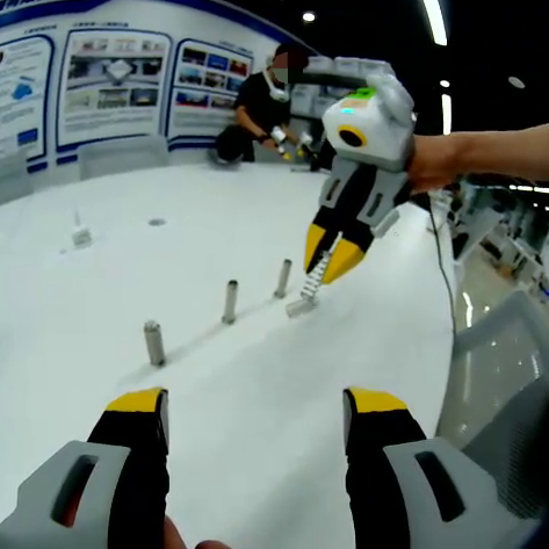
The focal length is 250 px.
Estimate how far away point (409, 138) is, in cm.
15.6
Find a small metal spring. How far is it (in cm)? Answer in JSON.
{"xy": [315, 276], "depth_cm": 23.3}
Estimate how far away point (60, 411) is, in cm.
15.2
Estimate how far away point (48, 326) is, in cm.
22.4
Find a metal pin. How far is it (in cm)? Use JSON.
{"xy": [152, 333], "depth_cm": 19.6}
